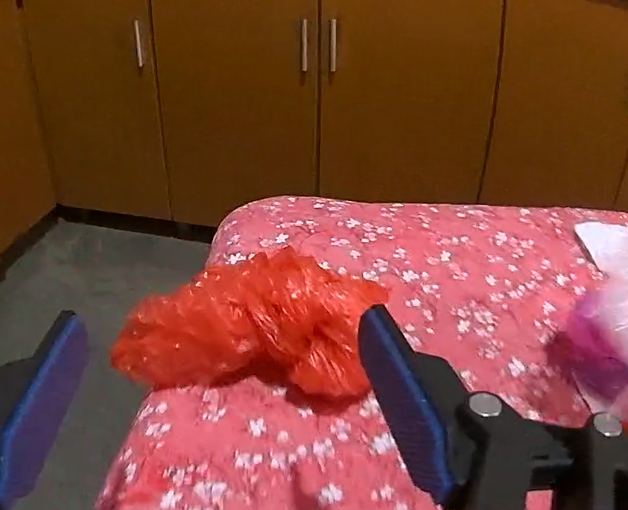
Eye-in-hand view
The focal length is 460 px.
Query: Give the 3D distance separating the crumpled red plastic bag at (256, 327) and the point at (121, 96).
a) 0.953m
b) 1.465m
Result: a
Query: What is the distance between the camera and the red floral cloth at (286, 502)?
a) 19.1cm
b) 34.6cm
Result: a
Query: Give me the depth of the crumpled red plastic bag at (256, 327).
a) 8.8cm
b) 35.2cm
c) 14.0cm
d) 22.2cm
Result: d
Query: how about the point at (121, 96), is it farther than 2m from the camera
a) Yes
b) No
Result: b
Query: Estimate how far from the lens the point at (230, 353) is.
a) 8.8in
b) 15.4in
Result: a
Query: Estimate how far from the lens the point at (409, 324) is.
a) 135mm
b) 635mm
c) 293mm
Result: c
